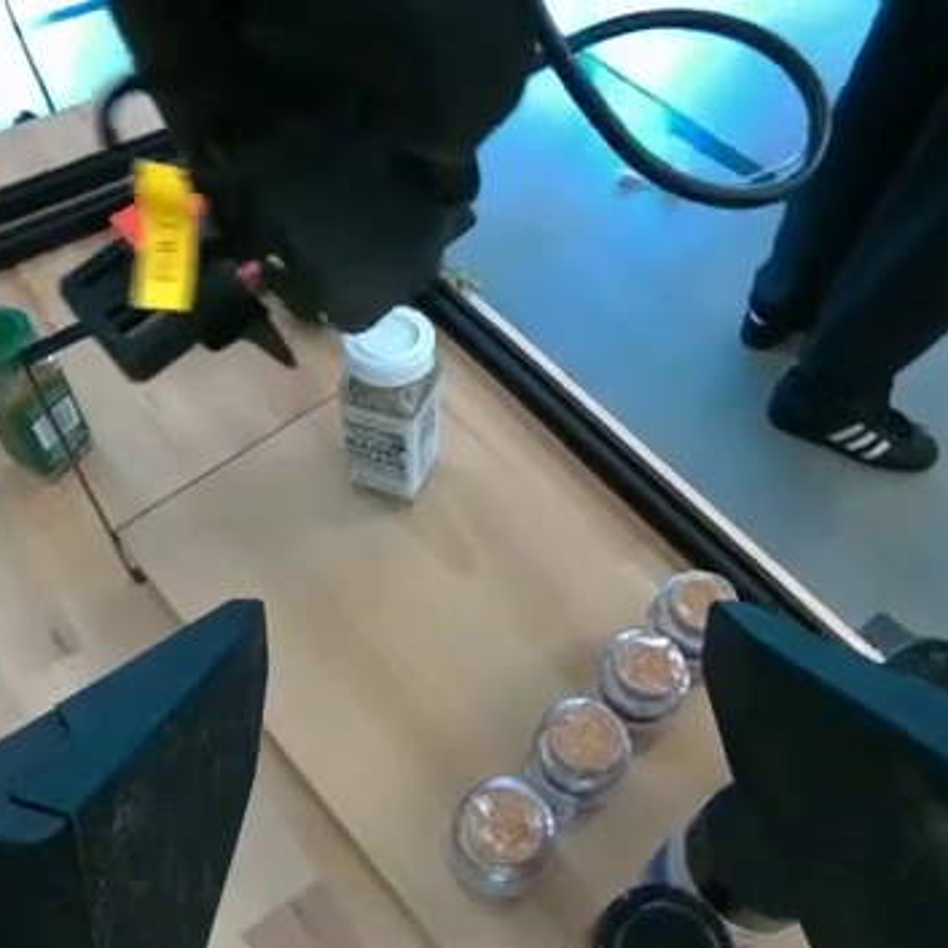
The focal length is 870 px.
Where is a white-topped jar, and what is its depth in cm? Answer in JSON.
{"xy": [388, 390], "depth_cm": 41.5}
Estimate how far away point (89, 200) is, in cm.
70.3
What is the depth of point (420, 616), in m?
0.448
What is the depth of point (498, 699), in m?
0.421
